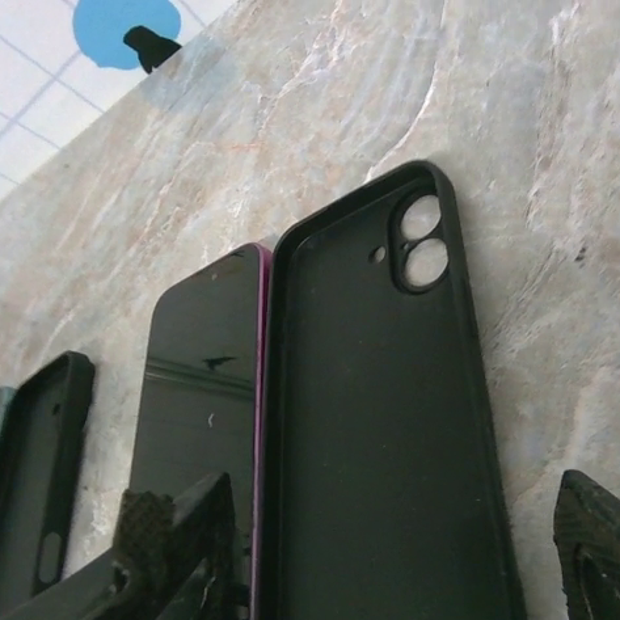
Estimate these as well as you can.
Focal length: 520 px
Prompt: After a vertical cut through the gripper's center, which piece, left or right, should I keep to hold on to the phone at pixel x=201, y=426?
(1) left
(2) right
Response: 1

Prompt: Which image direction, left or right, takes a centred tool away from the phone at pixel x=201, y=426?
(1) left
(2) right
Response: 2

